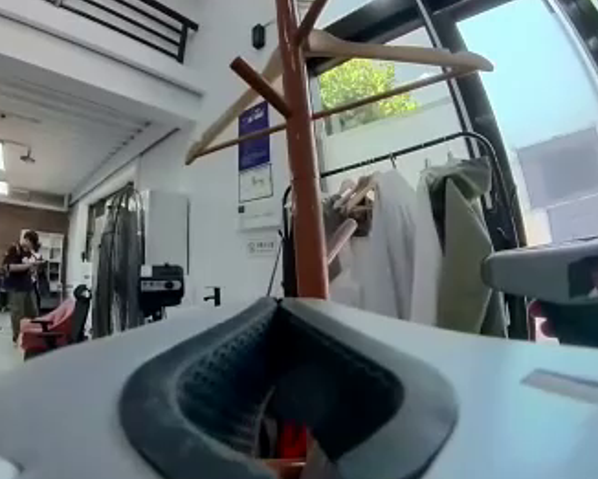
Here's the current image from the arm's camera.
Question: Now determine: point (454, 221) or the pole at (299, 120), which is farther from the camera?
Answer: point (454, 221)

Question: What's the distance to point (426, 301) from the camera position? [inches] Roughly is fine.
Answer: 32

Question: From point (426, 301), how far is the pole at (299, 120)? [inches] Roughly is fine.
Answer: 28

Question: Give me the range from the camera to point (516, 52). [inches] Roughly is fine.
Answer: 40

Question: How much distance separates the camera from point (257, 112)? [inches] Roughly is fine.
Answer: 65

